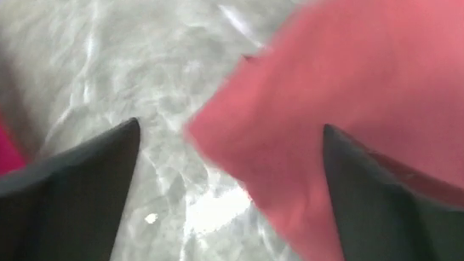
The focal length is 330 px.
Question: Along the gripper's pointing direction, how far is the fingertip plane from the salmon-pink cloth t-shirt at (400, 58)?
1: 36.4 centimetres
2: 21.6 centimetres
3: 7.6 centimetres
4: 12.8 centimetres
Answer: 3

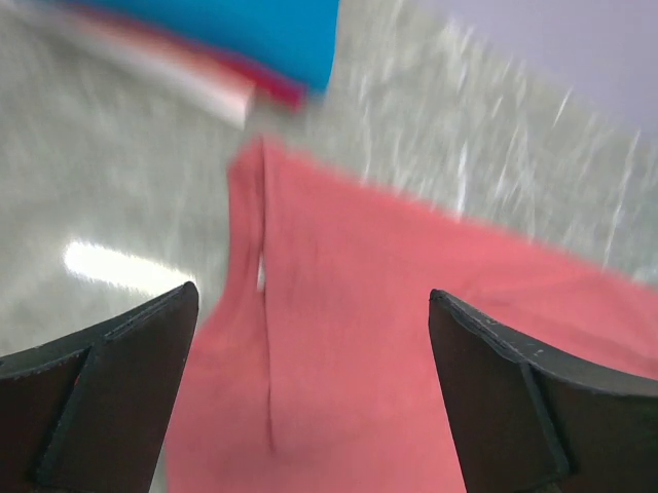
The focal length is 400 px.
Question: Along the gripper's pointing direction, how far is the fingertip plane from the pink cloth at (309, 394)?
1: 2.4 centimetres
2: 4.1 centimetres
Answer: 2

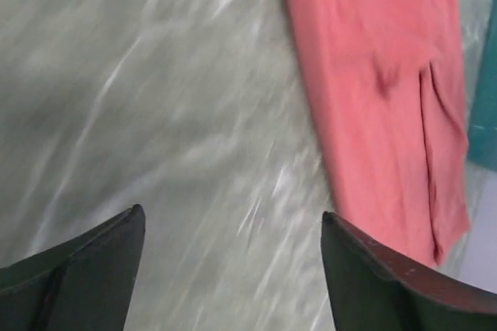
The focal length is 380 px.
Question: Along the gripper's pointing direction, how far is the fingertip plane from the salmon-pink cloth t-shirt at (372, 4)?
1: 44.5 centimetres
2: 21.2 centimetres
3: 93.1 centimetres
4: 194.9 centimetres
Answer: 2

